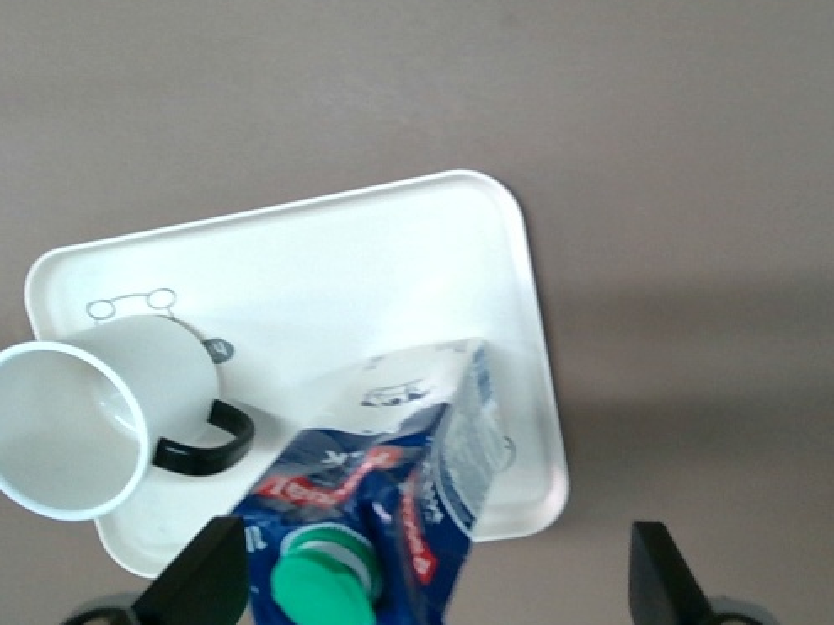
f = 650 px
Input: Would the cup need a longer hook than the green cap at 327,576 to pull it in to the camera?
Output: Yes
Input: With x growing to the right, is centre_x minus the cup's x less than zero?
Output: No
Input: If pixels are streamed from the bottom row upward, does the green cap at 327,576 arrive before the cup?
Output: Yes
Input: Is the claim 'the green cap at 327,576 is nearer the camera than the cup' true?
Output: Yes
Input: If a vertical line swept across the image from left to right, which would it hit last: the cup or the green cap at 327,576?
Output: The green cap
